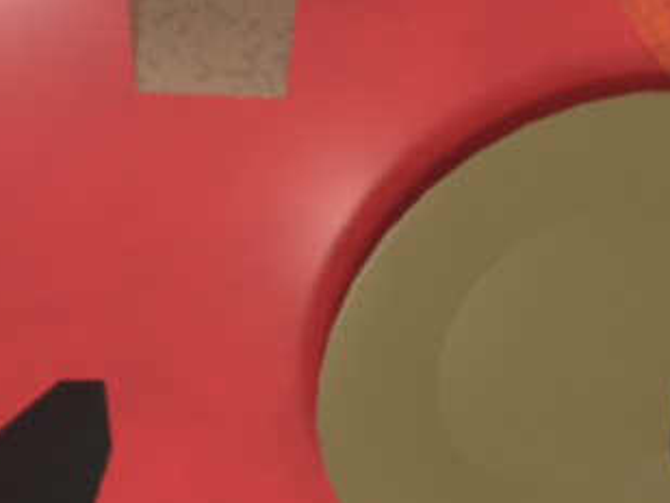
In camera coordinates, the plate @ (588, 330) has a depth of 442 mm.
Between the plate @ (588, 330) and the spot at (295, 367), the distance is 127 mm.
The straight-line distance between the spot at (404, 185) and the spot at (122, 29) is 121 mm.
